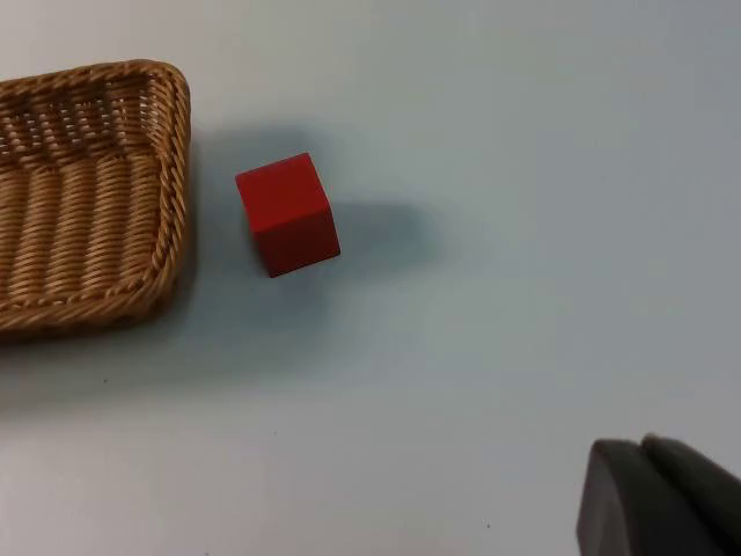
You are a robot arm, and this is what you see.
farther from camera (the wicker basket vs the red cube): wicker basket
gripper opening for the red cube (centimeters): 4.8
